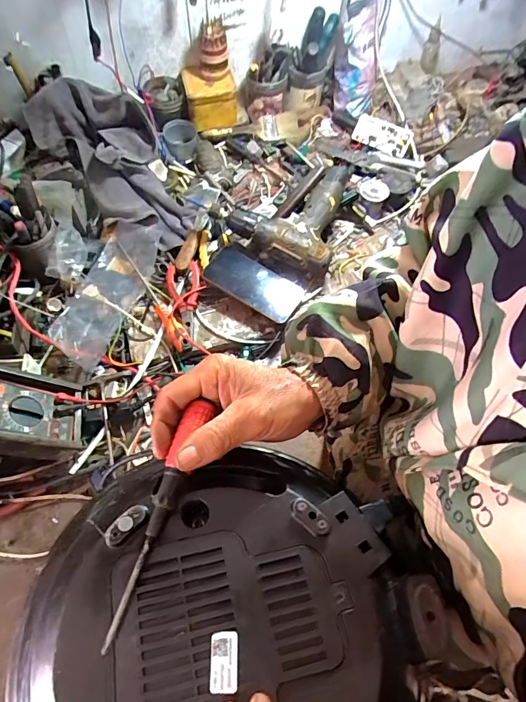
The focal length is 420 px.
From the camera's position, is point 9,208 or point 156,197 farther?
point 156,197

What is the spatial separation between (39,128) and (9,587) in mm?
813

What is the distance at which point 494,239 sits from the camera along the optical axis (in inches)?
10.83

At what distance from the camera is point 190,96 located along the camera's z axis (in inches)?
37.74

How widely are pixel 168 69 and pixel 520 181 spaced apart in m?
1.056

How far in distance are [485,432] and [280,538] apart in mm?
147

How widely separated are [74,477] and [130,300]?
303mm

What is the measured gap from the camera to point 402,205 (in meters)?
0.859

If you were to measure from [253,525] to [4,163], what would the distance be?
87.8cm

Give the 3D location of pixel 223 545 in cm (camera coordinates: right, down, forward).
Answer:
(-2.7, 13.4, 27.3)

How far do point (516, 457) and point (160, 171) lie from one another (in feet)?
2.709

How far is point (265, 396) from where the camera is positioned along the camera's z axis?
301 millimetres

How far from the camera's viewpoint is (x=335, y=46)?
94.0 cm

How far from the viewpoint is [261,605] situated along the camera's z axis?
0.252 metres

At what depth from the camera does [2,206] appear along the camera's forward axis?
0.685 meters

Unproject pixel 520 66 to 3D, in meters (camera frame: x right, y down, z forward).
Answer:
(0.584, -0.640, 1.034)

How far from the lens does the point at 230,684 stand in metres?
0.225

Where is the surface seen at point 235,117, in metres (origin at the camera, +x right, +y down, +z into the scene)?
(-0.064, -0.521, 0.991)

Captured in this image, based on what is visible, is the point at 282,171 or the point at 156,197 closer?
the point at 156,197

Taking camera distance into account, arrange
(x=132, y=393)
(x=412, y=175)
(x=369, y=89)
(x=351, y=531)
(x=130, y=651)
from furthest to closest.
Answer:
(x=369, y=89) > (x=412, y=175) > (x=132, y=393) > (x=351, y=531) > (x=130, y=651)

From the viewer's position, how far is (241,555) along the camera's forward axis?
0.885 ft

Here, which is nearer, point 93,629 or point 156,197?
point 93,629

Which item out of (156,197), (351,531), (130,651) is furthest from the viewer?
(156,197)
